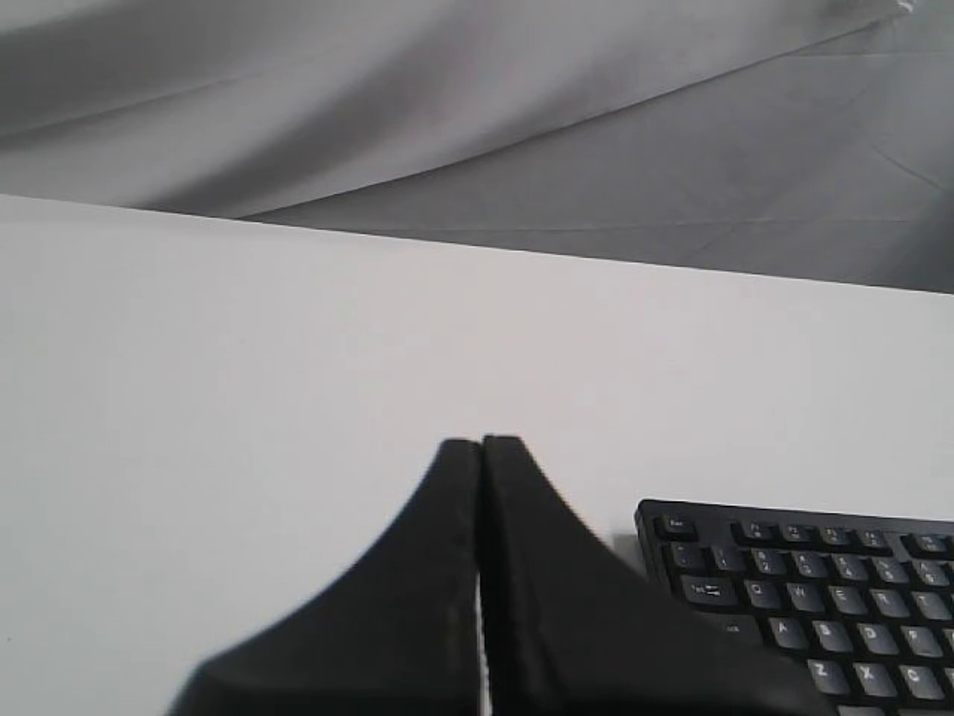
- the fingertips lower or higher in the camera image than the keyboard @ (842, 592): higher
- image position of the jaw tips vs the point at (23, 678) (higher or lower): higher
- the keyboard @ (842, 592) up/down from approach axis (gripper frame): 15 cm down
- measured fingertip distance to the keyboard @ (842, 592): 27 cm
